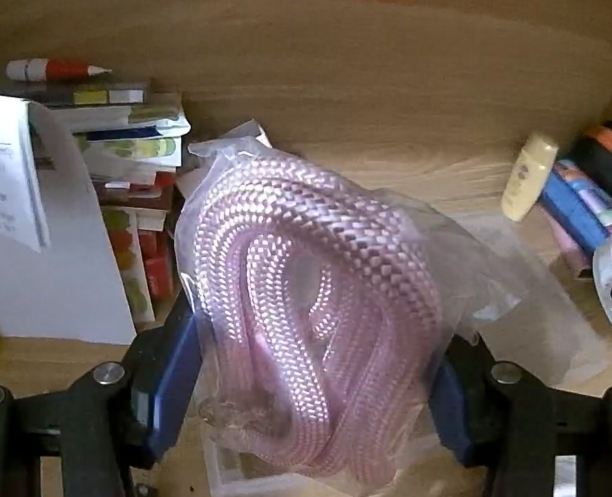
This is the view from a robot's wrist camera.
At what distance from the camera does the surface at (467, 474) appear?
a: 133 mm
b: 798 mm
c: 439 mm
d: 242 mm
d
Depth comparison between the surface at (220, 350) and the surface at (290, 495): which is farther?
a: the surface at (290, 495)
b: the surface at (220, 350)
a
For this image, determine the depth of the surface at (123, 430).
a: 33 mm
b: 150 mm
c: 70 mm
c
